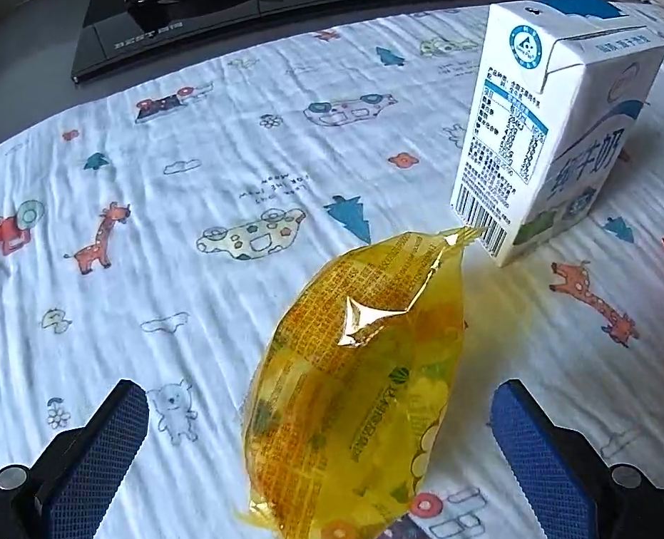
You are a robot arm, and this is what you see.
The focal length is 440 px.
1. What distance separates the spot at pixel (222,366) from the camera? I need it in centimetres. Just the number.
16.8
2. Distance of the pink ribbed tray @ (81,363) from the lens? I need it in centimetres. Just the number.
No pink ribbed tray visible.
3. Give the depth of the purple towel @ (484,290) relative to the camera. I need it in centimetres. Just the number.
Purple towel not visible.
4. Locate a yellow snack wrapper and estimate the distance from the camera (centimetres).
(361,386), 11.8 centimeters
